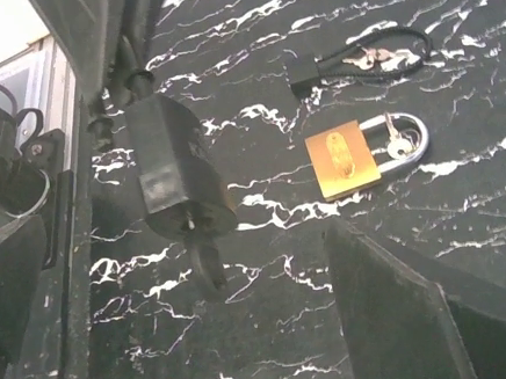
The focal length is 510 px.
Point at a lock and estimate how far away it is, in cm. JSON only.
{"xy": [348, 170], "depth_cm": 42.8}
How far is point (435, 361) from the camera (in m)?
0.084
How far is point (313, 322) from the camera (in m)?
0.390
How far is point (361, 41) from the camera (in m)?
0.511
